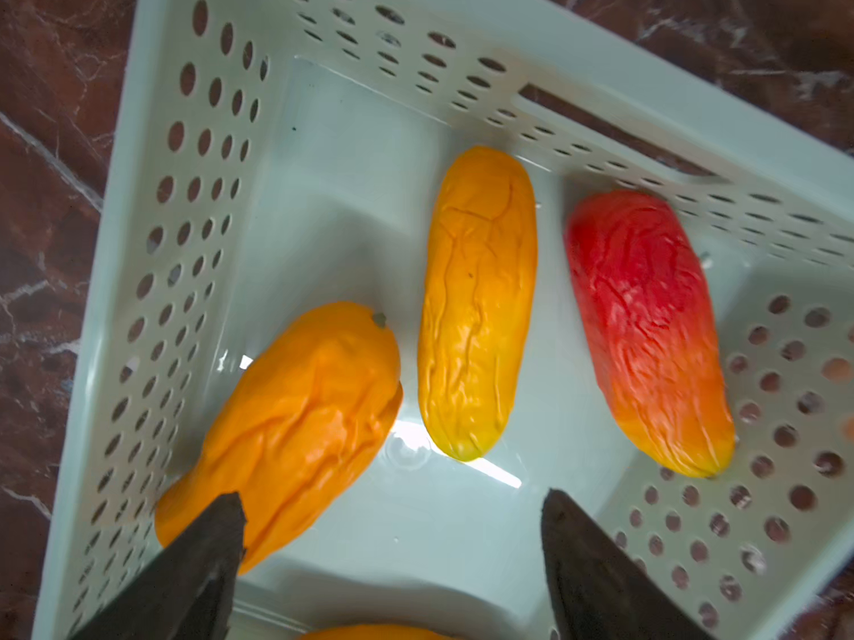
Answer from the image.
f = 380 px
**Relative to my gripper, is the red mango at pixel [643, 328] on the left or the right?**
right

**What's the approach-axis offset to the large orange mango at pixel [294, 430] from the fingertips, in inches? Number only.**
1.8

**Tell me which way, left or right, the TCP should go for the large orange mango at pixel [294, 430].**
left

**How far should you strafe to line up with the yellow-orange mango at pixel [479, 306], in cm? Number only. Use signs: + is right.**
3.4

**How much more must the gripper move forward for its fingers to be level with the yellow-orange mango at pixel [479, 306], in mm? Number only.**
66

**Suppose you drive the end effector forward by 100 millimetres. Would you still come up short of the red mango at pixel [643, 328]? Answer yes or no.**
No

